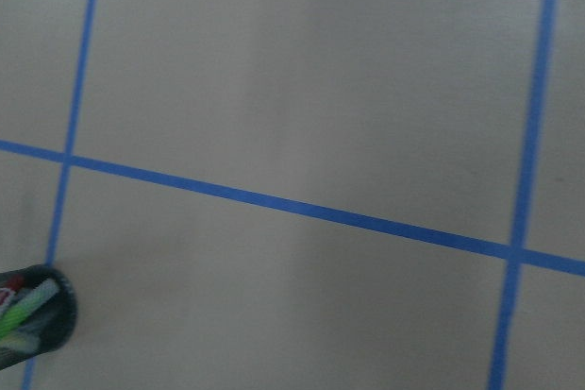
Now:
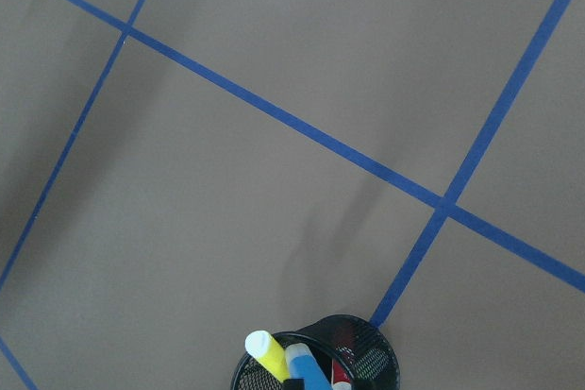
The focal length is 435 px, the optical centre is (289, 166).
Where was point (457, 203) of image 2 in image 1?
[73, 154]
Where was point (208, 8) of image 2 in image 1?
out of view
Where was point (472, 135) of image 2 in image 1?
[71, 101]
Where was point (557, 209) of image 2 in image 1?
[129, 133]
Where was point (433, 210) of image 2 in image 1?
[61, 164]
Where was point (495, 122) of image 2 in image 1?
[82, 86]
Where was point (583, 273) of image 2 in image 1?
[152, 170]
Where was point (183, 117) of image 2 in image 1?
out of view
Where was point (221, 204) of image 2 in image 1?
out of view
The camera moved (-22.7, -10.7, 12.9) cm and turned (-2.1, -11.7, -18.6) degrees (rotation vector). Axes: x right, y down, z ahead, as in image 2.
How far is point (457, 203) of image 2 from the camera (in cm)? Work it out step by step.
Match in image 1: (73, 154)
Lens distortion: small
With the camera's turn undone = (73, 154) rotated by (2.1, 11.7, 18.6) degrees = (189, 90)
Parallax in x = 189 - 457 = -268 px
Pixels from centre = 189 - 289 = -100 px
Depth = (focal length * move right - pixels from centre * move ahead) / parallax = (435 * (-22.7) - (-100) * 12.9) / (-268) = (-9874.5 - (-1290)) / (-268) = -8584.5 / (-268) = 32.0 cm
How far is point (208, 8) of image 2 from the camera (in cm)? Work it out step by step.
Match in image 1: out of view, so can't triangulate
Depth by eye: about 45.5 cm
